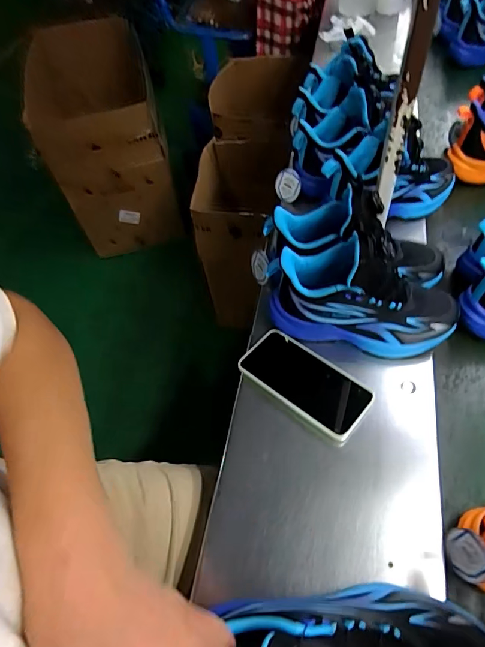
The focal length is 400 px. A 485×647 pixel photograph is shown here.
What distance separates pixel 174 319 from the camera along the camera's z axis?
1660 millimetres

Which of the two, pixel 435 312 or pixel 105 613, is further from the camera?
pixel 435 312

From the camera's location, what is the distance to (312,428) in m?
0.445

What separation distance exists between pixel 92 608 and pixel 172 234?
1.577m

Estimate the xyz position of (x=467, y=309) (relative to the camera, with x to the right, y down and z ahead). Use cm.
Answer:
(29.9, -1.3, 50.7)

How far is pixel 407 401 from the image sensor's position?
1.523 ft

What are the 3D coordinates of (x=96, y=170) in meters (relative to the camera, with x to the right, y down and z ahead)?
(-0.453, -0.468, 1.402)

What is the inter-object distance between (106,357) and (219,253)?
0.785m

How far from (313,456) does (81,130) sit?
1.238 metres

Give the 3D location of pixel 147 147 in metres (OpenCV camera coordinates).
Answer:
(-0.285, -0.535, 1.374)

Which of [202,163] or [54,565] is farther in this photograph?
[202,163]

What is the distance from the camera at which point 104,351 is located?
1679mm

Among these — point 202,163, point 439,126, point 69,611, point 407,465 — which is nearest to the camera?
point 69,611

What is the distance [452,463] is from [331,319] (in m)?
0.219

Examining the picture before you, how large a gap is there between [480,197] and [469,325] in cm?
34.4

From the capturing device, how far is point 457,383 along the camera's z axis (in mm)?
484

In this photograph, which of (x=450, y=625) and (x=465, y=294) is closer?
(x=450, y=625)

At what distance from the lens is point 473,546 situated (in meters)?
0.337

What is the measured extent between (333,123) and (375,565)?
62.4 centimetres

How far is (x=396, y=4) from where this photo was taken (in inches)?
44.31

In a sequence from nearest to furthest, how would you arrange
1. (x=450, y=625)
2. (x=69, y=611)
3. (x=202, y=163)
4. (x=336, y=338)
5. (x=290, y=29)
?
(x=69, y=611) → (x=450, y=625) → (x=336, y=338) → (x=202, y=163) → (x=290, y=29)

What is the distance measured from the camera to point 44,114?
52.70 inches

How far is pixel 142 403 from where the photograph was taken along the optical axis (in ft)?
5.245
